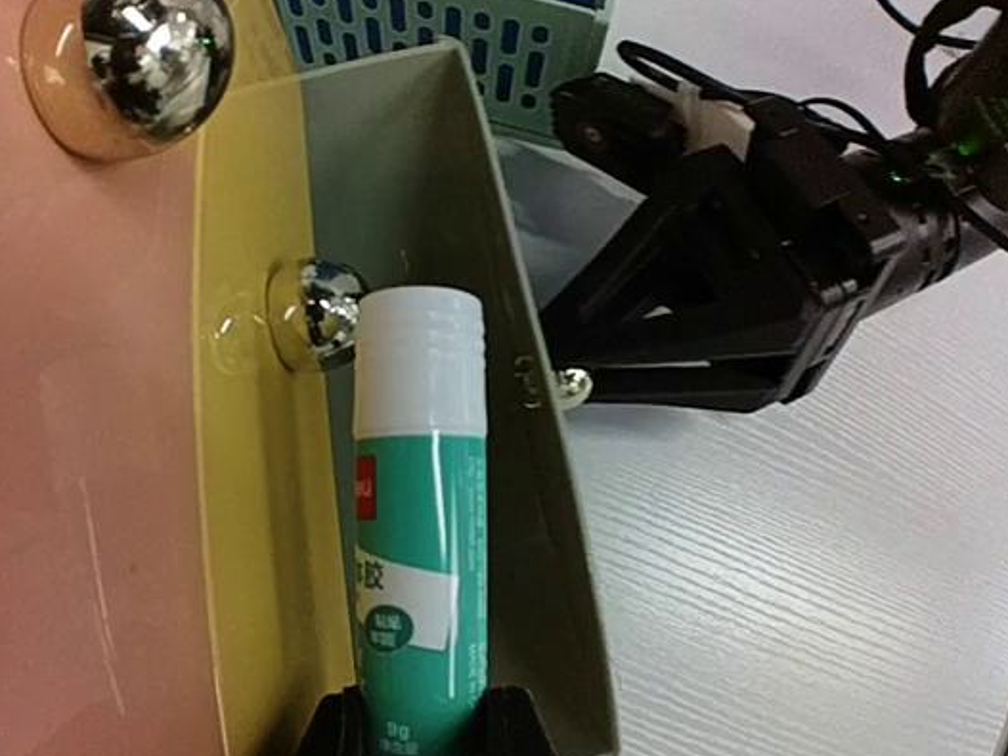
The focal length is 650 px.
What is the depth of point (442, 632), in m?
0.09
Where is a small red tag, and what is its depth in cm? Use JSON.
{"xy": [368, 467], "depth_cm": 9.0}
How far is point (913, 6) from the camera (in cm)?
33.0
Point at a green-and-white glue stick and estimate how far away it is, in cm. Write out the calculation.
Location: (419, 423)
Edge pixels: (356, 561), (486, 561)
Size in the image = 486 − 356 = 130 px
Physical size ≈ 1.8 cm
Distance from the camera = focal length × physical size / size in the image = 650 × 1.8 / 130 = 9.0 cm
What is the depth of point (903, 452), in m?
0.25
